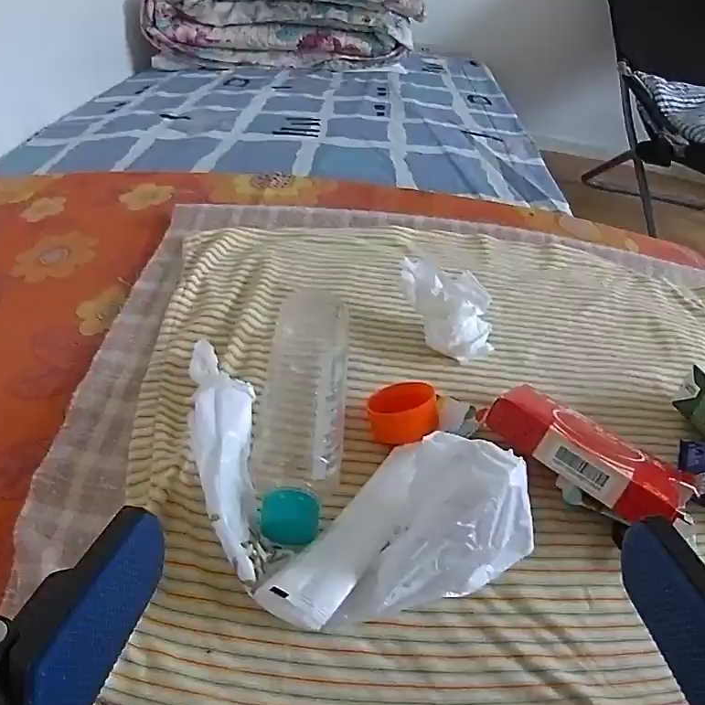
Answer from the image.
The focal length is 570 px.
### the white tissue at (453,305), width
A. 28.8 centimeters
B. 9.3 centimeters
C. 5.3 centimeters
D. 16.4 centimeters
C.

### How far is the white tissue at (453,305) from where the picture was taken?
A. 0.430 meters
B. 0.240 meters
A.

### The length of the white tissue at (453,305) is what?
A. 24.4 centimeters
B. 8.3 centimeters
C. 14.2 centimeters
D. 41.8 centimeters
B.

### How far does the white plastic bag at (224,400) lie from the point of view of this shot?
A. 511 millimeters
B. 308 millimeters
B.

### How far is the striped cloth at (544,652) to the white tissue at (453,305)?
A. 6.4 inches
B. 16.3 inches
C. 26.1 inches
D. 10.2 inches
D.

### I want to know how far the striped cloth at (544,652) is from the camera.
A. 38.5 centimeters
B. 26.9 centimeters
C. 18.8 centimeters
B.

